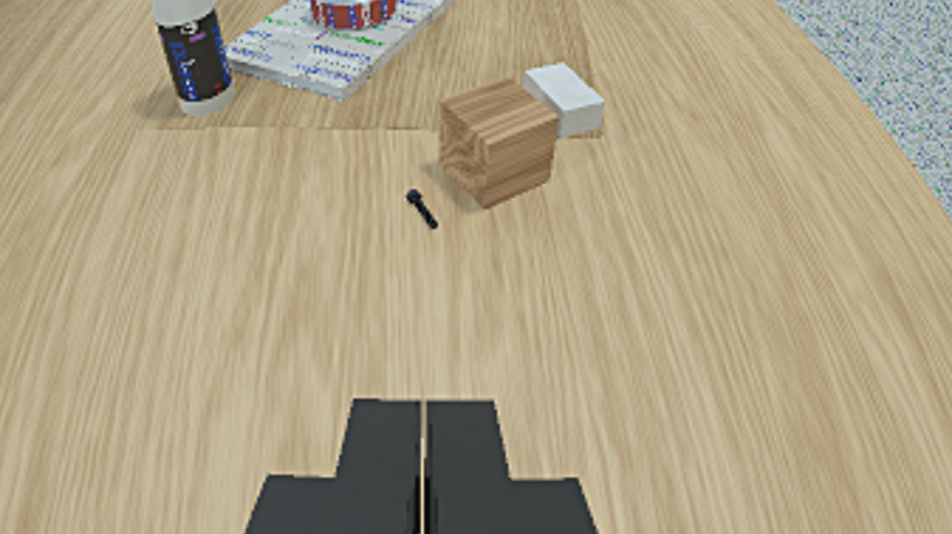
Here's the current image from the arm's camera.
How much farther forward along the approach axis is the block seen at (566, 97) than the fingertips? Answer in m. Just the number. 0.372
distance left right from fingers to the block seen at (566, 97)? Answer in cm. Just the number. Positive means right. 10.9
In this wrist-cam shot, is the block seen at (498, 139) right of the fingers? yep
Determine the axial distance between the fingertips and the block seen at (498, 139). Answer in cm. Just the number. 27.8
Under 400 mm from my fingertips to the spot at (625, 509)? yep
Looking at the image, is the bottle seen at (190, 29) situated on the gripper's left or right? left
